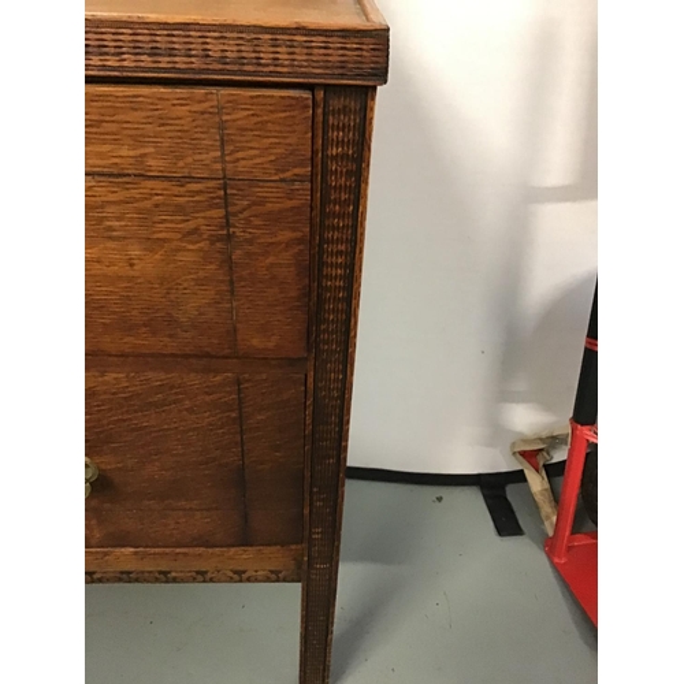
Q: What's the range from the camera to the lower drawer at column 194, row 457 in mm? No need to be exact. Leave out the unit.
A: 1146
